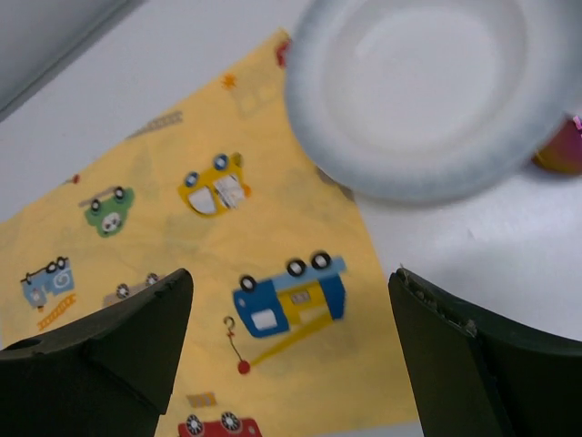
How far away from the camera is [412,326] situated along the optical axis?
12.1cm

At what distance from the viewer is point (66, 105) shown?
0.502 m

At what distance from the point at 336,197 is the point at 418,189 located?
7.6 centimetres

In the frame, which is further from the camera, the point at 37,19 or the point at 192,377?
the point at 37,19

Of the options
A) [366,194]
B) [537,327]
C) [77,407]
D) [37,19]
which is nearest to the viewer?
[77,407]

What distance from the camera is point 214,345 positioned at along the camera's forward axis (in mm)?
353

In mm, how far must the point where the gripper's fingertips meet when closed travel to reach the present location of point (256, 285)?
197

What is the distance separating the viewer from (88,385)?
0.240 ft

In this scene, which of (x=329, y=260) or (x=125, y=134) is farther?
(x=125, y=134)

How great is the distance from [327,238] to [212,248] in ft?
0.410

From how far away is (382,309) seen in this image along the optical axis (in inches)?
11.32

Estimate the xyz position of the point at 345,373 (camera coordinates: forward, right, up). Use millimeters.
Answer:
(295, 41, -127)

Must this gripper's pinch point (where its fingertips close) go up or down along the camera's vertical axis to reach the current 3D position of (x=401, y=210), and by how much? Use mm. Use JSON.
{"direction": "up", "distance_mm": 31}

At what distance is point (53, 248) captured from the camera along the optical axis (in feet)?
1.575

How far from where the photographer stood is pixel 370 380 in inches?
11.27

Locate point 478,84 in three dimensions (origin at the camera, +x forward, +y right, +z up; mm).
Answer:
(273, 141, 105)

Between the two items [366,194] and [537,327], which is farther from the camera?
[366,194]

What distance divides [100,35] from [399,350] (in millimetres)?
541

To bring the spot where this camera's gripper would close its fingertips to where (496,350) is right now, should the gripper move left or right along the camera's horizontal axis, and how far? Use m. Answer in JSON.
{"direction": "right", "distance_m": 0.043}

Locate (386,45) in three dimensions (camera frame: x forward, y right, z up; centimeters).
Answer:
(30.7, 7.8, 15.1)

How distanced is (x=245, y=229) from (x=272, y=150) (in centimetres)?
8.1

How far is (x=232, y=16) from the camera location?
0.386 meters

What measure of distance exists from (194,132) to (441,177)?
0.261 m

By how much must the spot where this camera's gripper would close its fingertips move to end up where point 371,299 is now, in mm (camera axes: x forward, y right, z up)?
(143, 64, -41)

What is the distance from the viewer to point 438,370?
10.0cm

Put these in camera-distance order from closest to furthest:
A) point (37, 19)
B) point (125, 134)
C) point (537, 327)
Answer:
point (537, 327)
point (125, 134)
point (37, 19)

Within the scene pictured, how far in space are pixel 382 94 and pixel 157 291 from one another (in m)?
0.260
